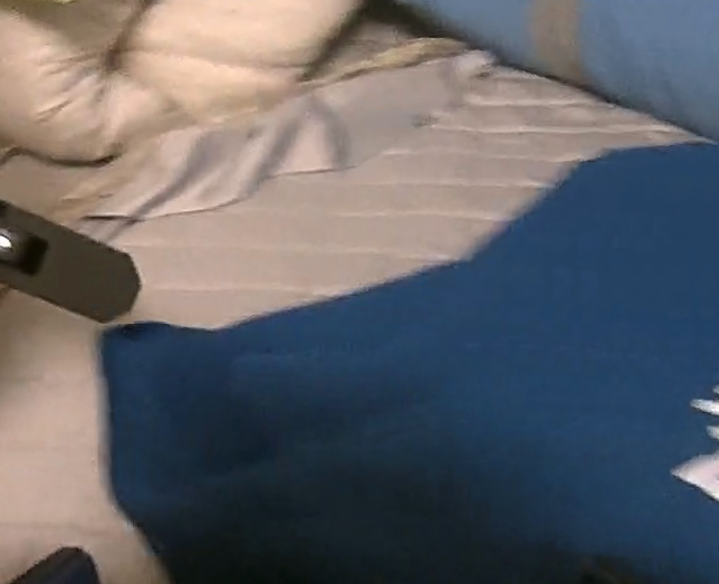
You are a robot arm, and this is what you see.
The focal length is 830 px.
How much farther than the point at (x=625, y=8) is the point at (x=289, y=51) from the camera?
8.6 cm farther.
Tell me how far into the scene the point at (x=630, y=7) sits, measured from the camera.
53.6 cm.
Could you estimate how far the point at (x=339, y=118) is from the camera?
That's 57.8 cm.
Give an estimate of the distance between the point at (x=625, y=8) and the point at (x=289, y=51).
Looks like 25.5 cm.
Can you tell how far the point at (x=535, y=1) is from the camera?
That's 59.1 cm.
Estimate how far from the lens the point at (x=192, y=144) is.
Its depth is about 54.6 cm.
